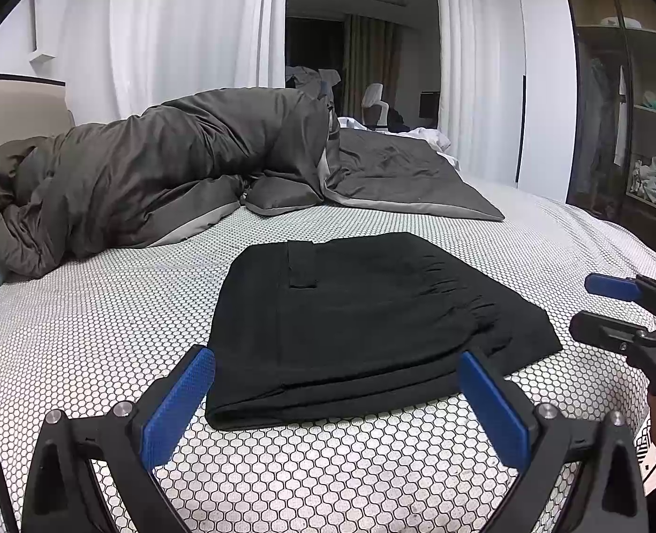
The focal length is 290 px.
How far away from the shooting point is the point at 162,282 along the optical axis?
427 mm

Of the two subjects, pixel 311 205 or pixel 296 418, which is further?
pixel 311 205

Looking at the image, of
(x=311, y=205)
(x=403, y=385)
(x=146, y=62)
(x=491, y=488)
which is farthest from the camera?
(x=146, y=62)

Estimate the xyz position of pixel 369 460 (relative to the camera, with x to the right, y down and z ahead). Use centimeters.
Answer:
(3.0, 14.3, 17.7)

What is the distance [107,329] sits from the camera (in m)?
0.304

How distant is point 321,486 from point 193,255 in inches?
18.84

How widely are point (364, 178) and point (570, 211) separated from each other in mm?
772

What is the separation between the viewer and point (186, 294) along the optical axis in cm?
39.4

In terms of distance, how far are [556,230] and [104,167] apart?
3.846 ft

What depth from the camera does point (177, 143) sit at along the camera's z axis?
617mm

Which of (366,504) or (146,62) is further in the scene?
(146,62)

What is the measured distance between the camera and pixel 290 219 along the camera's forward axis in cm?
68.8

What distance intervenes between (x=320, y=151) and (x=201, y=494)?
2.755 feet

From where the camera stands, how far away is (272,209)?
70.3 centimetres

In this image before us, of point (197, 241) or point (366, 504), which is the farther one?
point (197, 241)

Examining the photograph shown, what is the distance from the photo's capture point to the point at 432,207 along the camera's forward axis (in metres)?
0.705

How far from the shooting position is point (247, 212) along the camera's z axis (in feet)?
2.450

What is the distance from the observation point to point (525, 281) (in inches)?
16.41

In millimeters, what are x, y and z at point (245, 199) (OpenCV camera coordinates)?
(-235, -192, 788)

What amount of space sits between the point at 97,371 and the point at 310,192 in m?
0.665

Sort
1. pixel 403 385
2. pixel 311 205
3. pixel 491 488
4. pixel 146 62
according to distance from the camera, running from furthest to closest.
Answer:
pixel 146 62 → pixel 311 205 → pixel 403 385 → pixel 491 488

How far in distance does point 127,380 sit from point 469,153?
293.9cm

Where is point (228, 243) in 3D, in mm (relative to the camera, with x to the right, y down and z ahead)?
(-207, -49, 574)
